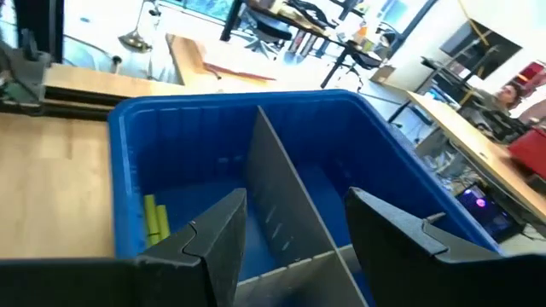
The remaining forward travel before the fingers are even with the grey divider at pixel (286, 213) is 260 mm.
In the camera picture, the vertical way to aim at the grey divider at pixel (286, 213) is down.
